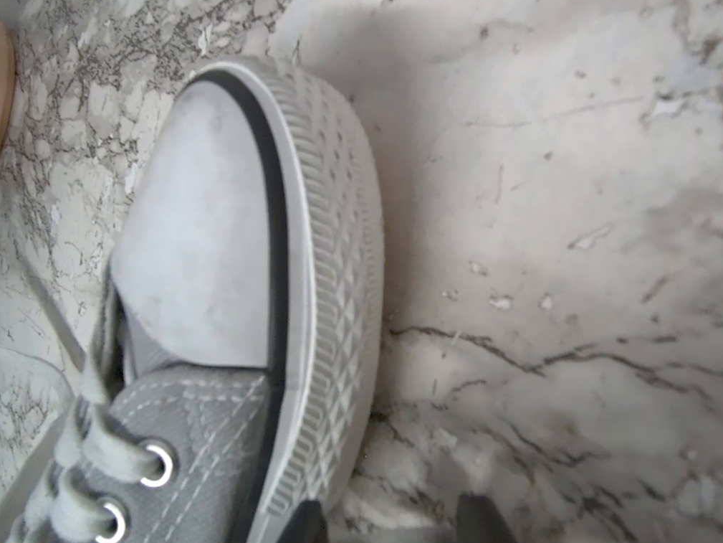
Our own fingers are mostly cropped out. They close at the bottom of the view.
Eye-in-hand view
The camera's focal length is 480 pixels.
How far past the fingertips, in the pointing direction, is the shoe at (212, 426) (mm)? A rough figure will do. The remaining forward travel before the fingers are even with the shoe at (212, 426) is 7 mm.
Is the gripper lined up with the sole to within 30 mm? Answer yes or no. No
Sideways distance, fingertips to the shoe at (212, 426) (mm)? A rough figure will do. To be in line with the shoe at (212, 426), the fingertips should slide 33 mm to the left.
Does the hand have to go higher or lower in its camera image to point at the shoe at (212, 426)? To point right at the shoe at (212, 426), the image-frame shift for the gripper is up.
